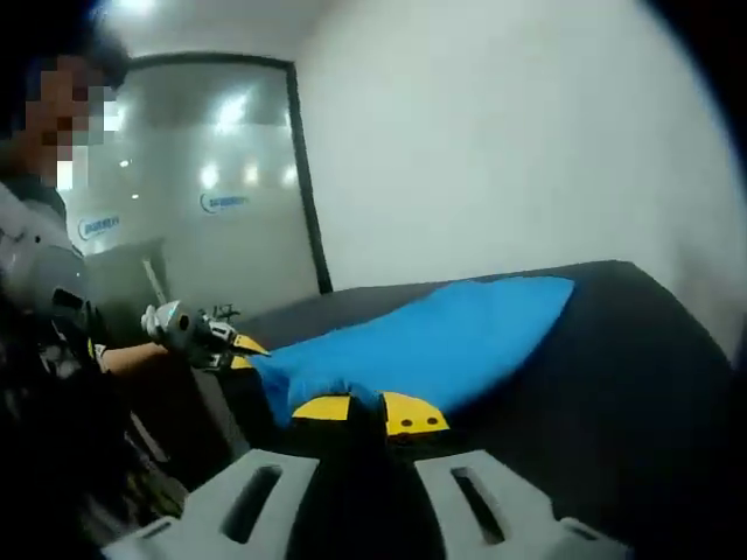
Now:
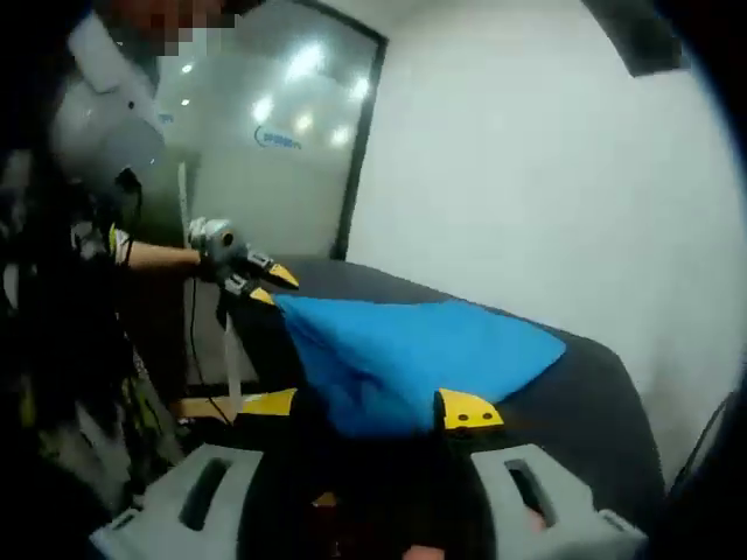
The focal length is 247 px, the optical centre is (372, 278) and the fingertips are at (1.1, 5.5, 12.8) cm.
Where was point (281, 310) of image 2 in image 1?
[258, 370]
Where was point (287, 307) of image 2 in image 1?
[262, 365]
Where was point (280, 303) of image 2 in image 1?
[256, 364]
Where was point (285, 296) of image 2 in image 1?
[258, 356]
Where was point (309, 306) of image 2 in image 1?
[283, 356]
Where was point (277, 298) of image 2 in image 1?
[252, 359]
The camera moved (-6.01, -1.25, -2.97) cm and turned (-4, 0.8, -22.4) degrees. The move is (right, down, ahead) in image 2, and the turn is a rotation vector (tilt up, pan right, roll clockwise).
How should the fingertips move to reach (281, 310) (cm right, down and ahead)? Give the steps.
In image 1: (258, 370)
Lens distortion: too large to triangulate
Depth by eye: about 32.7 cm
Right of the camera: about -12.7 cm
Down from the camera: about 4.5 cm
Offset = (right, down, depth) - fingertips = (-12.7, 4.5, 32.7) - (1.1, 5.5, 12.8) = (-13.8, -1.0, 19.9) cm
Between the fingers? no
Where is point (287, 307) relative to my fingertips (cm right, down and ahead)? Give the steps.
In image 1: (262, 365)
Lens distortion: too large to triangulate
Depth by eye: about 31.8 cm
Right of the camera: about -11.4 cm
Down from the camera: about 3.9 cm
Offset = (right, down, depth) - fingertips = (-11.4, 3.9, 31.8) - (1.1, 5.5, 12.8) = (-12.5, -1.6, 19.0) cm
Between the fingers? no
